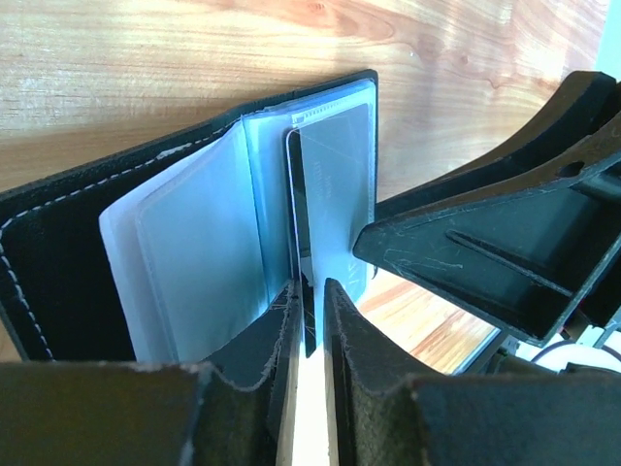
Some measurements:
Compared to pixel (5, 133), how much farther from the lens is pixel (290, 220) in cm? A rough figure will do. 5
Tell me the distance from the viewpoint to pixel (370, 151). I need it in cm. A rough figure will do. 17
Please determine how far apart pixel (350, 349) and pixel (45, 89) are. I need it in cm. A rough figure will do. 9
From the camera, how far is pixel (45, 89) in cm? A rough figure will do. 10
